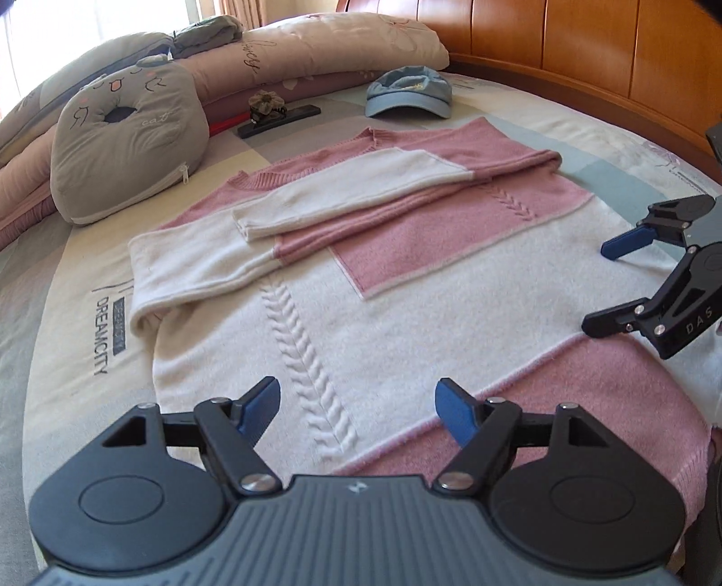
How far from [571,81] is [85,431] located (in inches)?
41.04

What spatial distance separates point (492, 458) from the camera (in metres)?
0.068

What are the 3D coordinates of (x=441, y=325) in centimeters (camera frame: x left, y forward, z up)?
(-5.2, 20.5, -1.3)

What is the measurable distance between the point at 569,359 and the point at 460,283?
0.303ft

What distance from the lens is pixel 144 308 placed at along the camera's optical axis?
8.47 inches

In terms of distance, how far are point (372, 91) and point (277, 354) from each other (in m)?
0.588

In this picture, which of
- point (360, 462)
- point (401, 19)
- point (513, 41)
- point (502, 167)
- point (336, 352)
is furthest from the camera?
point (401, 19)

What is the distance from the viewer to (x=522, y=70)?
662 mm

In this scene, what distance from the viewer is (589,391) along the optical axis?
159 mm

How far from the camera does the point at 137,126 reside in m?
0.403

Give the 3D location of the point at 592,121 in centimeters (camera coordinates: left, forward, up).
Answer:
(-50.1, 50.4, 39.1)

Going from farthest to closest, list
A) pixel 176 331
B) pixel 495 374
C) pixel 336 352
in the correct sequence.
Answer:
pixel 176 331 → pixel 336 352 → pixel 495 374

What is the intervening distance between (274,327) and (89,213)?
43.3 cm

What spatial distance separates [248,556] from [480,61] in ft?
3.672

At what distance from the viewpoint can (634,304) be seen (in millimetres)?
150

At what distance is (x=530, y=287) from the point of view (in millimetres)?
217

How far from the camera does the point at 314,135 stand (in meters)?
0.484

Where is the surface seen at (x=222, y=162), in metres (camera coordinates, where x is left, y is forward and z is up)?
(0.210, 0.461, 0.222)

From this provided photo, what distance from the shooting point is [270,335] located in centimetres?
21.5

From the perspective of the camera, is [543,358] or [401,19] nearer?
[543,358]

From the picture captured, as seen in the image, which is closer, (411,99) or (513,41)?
(411,99)

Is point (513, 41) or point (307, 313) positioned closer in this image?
point (307, 313)

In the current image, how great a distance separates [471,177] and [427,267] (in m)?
0.140
